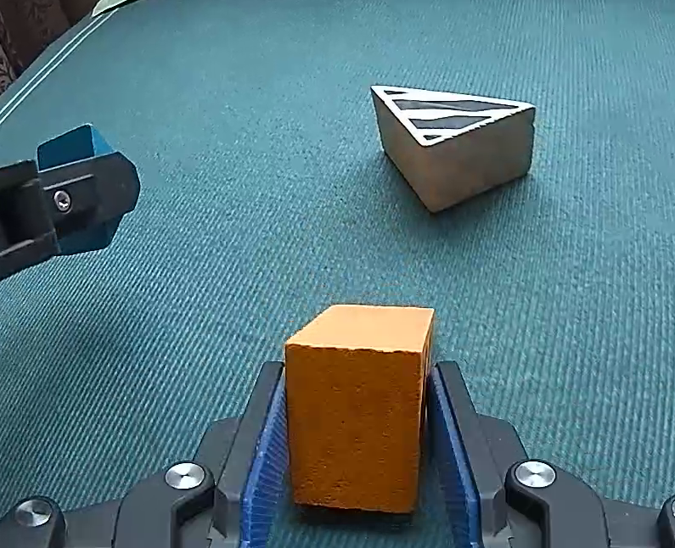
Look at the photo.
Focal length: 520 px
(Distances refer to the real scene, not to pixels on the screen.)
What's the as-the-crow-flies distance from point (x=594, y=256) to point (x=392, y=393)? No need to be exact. 0.09 metres
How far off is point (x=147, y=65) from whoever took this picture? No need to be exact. 0.30 metres
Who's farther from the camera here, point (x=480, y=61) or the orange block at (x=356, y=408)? Point (x=480, y=61)
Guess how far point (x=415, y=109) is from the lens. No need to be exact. 0.16 metres
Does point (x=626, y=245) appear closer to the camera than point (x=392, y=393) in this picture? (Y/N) N
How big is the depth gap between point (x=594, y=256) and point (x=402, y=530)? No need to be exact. 0.03 metres
